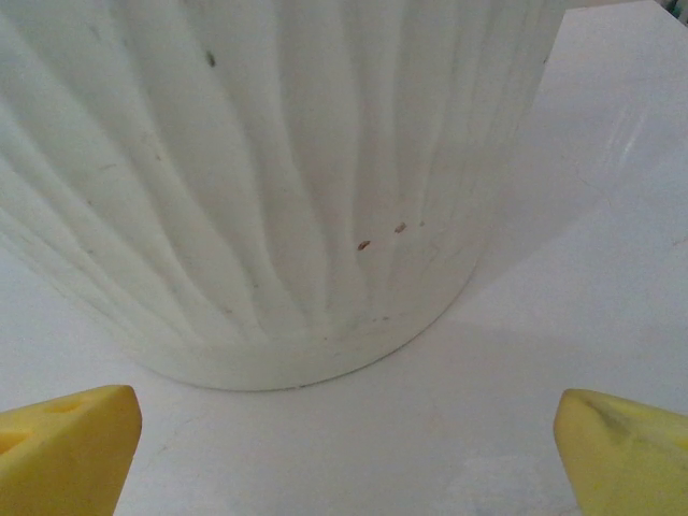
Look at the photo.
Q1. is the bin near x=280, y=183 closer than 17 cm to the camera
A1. yes

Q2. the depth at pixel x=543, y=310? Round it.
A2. ~18 cm

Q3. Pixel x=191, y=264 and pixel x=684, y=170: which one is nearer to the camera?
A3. pixel x=191, y=264

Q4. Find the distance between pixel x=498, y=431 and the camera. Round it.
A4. ~15 cm

